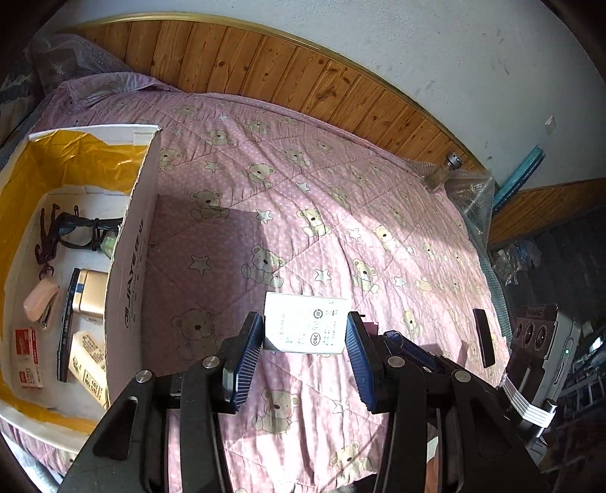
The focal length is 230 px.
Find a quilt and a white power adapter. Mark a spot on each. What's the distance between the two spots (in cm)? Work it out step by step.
Quilt: pixel (341, 212), depth ~ 43.2 cm
White power adapter: pixel (306, 328), depth ~ 11.1 cm
Gap across the image ~ 13.8 cm
Depth gap = 43.2 - 11.1 = 32.1 cm
Straight-line distance = sqrt(gap across the image**2 + depth gap**2) = sqrt(13.8**2 + 32.1**2) = 34.9 cm
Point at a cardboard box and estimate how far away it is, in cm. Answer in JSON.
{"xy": [133, 273], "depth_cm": 16.8}
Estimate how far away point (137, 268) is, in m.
0.184
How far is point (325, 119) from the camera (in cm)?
60.7
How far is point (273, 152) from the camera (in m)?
0.449
